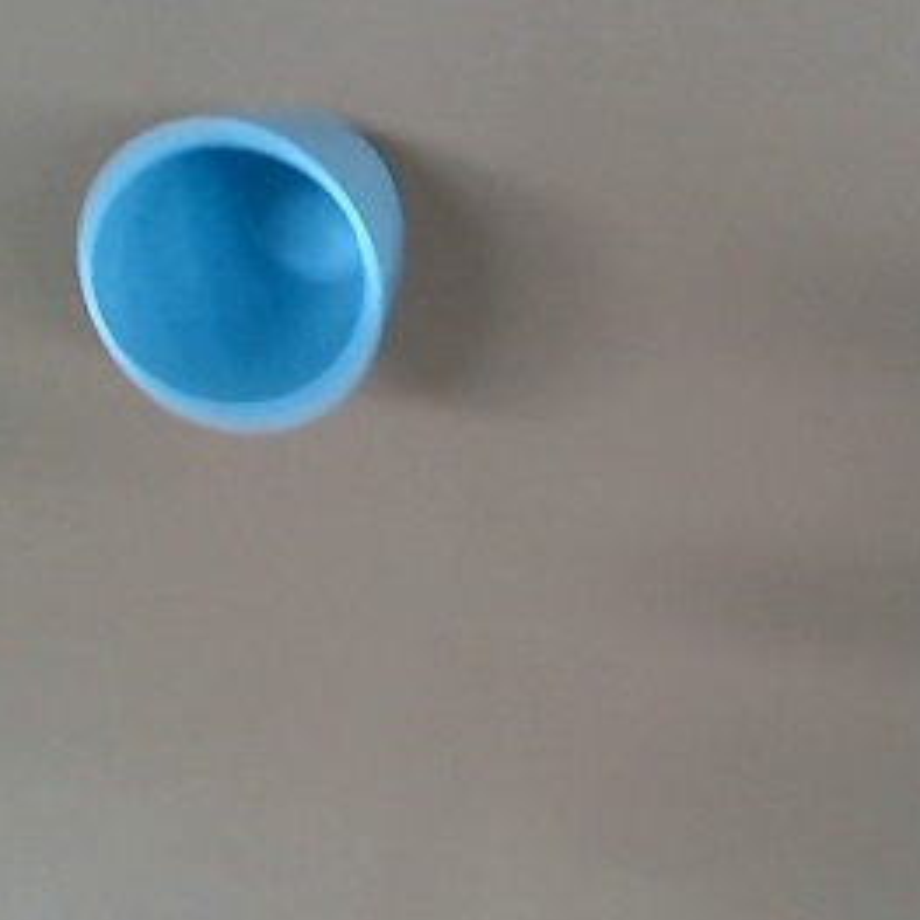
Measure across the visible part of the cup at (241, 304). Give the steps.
True span ~ 8.1 cm
Opposite edges: (241, 117), (241, 432)
Span in pixels = 432 - 117 = 315 px
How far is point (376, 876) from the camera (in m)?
0.551
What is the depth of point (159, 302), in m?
0.382
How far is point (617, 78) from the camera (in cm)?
41.4
